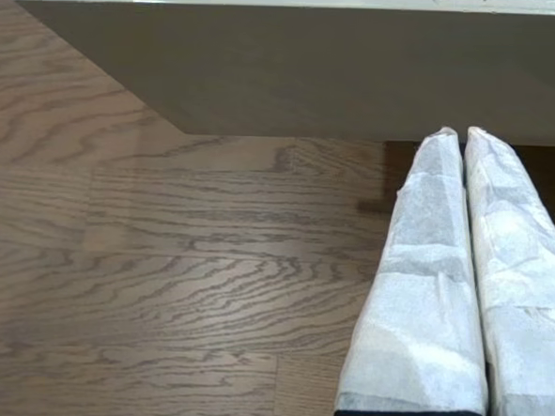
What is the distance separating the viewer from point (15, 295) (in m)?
1.00

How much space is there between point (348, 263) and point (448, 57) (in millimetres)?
575

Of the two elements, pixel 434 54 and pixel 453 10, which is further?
pixel 434 54

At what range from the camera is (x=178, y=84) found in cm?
45.6

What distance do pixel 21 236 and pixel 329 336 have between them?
48.6cm

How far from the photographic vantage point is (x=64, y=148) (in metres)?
1.03

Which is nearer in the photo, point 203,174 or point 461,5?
point 461,5

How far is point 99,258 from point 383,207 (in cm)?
42.5

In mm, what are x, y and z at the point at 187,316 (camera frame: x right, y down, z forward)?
(-122, 156, 940)

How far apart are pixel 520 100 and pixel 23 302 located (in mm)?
820

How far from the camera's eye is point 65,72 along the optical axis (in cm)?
106.2

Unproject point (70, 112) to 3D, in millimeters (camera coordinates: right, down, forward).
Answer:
(-312, -151, 1046)

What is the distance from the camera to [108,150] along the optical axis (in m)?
1.02

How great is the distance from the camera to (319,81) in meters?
0.42

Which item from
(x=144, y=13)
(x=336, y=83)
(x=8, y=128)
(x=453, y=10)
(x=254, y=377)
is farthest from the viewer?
(x=8, y=128)

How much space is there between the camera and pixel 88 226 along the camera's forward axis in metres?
1.00

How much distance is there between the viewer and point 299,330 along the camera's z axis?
90.2 centimetres

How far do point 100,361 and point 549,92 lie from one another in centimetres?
76.8

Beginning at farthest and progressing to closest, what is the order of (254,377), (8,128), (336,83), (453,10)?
1. (8,128)
2. (254,377)
3. (336,83)
4. (453,10)

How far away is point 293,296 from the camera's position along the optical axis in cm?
91.3

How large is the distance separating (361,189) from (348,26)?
23.58 inches

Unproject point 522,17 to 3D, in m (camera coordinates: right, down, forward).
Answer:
(0.127, -0.100, 0.302)

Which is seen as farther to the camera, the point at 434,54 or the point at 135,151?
the point at 135,151
